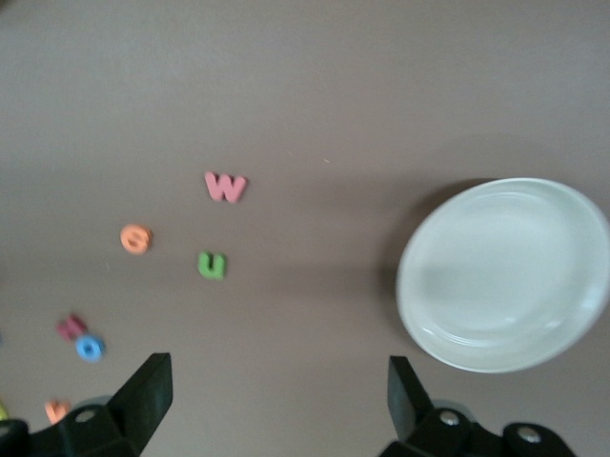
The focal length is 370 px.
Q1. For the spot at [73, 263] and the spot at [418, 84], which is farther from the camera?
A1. The spot at [73, 263], I'd say.

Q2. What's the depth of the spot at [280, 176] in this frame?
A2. Looks like 0.340 m.

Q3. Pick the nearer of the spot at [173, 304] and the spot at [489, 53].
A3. The spot at [489, 53] sits closer.

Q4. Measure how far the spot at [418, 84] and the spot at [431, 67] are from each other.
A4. roughly 0.017 m

